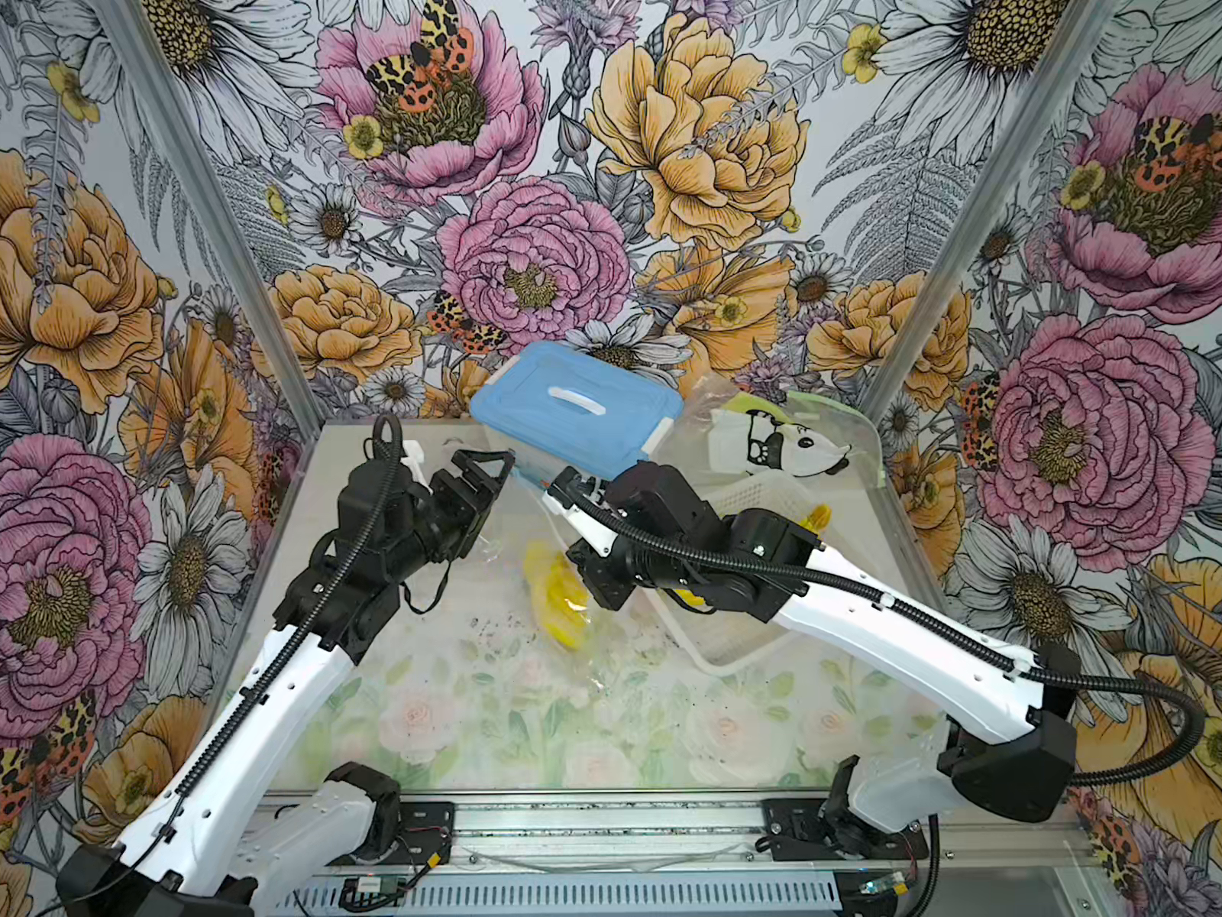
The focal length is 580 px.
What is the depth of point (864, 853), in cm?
65.9
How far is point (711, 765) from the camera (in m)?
0.81
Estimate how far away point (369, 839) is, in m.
0.65
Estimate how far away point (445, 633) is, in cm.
94.8
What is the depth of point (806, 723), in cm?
84.5
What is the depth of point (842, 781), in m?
0.68
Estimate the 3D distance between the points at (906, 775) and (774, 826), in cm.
26.8
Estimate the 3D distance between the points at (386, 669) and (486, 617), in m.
0.17
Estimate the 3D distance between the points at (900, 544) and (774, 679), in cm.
39.0
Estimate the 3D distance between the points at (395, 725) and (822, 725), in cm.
62.2
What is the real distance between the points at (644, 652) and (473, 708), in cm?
27.5
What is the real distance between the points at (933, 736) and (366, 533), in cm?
54.5
